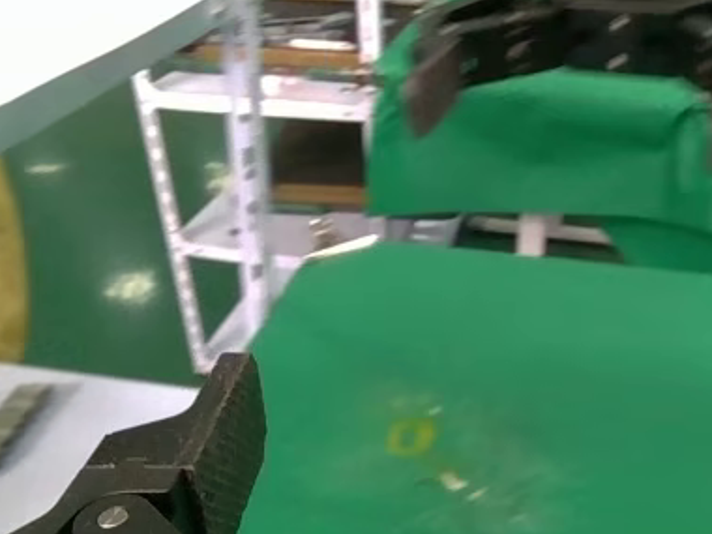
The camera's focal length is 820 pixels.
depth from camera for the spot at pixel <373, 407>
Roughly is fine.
25 in

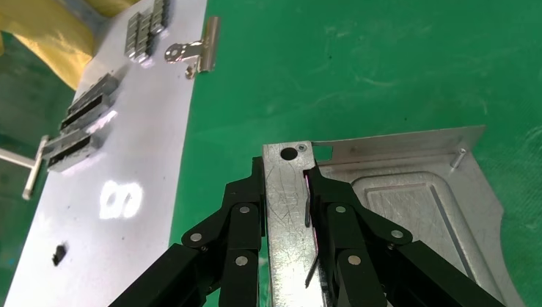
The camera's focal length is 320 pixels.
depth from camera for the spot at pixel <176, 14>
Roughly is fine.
25 in

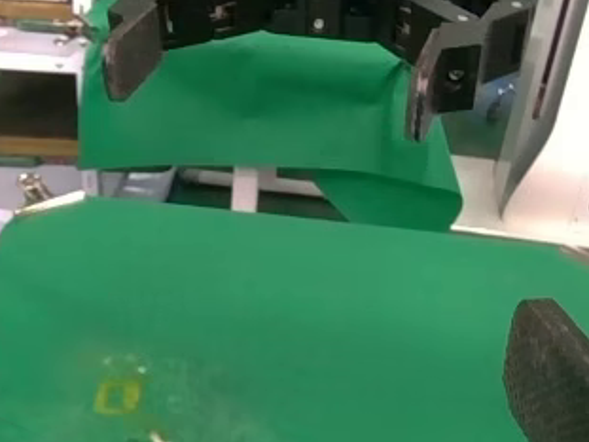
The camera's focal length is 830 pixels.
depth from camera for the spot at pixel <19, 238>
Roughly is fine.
29 in

